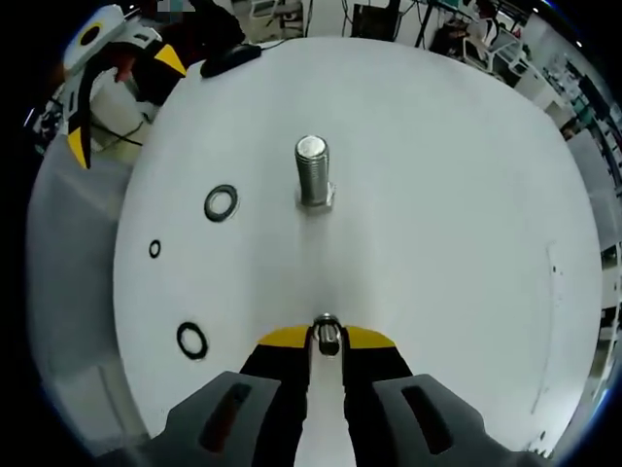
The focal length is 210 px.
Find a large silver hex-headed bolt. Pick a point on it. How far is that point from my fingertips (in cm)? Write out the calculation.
Where the fingertips would meet: pixel (324, 332), depth ≈ 12.5 cm
Large silver hex-headed bolt: pixel (314, 175), depth ≈ 11.5 cm
Forward = object depth − fingertip depth = 11.5 − 12.5 = -1.0 cm
Right of the fingertips ≈ -0.6 cm
Down from the fingertips ≈ -9.8 cm
Total distance = √(forward² + right² + down²) = √((-1.0)² + (-0.6)² + (-9.8)²) = 9.9 cm
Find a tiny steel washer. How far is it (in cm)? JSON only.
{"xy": [154, 248], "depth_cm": 15.6}
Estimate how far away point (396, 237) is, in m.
0.155
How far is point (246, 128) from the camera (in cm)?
18.7
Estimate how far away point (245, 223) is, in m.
0.160
